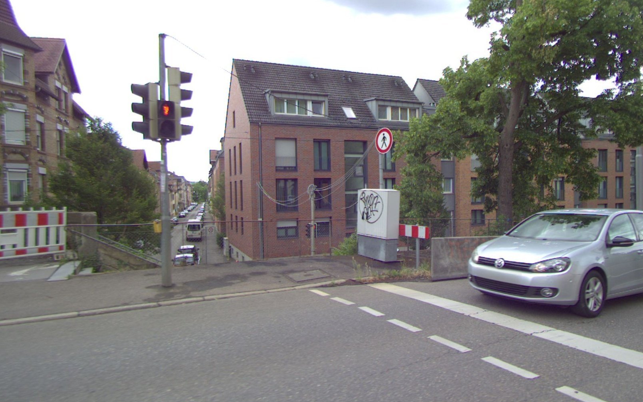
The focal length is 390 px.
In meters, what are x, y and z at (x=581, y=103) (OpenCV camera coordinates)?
(9.61, -3.48, 14.51)

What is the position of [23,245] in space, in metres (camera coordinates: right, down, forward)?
(-6.12, 0.88, 8.13)

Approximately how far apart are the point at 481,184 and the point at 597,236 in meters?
12.8

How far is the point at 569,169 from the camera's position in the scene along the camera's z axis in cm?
1610

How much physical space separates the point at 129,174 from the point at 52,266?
22.5 ft

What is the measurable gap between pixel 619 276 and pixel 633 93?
40.1 ft

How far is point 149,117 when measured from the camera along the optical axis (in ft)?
20.9

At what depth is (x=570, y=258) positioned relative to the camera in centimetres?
566

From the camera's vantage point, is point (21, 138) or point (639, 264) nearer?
point (639, 264)

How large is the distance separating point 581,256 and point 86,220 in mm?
8041

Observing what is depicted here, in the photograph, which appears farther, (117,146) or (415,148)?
(415,148)

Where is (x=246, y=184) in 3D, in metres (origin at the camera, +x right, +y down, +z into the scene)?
(-5.36, -1.13, 28.05)

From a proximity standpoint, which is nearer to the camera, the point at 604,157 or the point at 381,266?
the point at 381,266

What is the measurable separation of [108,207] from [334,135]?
1905cm

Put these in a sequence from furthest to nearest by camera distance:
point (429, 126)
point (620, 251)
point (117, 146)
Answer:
point (429, 126), point (117, 146), point (620, 251)

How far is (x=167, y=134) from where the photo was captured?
6551 mm

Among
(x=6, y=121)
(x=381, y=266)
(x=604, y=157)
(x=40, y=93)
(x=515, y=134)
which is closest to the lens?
(x=381, y=266)

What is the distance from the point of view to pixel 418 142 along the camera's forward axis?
1568cm

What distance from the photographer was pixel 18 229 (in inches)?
377

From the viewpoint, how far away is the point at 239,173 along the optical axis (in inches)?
1195

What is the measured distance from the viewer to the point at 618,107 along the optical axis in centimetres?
1424

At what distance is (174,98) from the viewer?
6.47 metres

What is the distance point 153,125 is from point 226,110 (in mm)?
29981
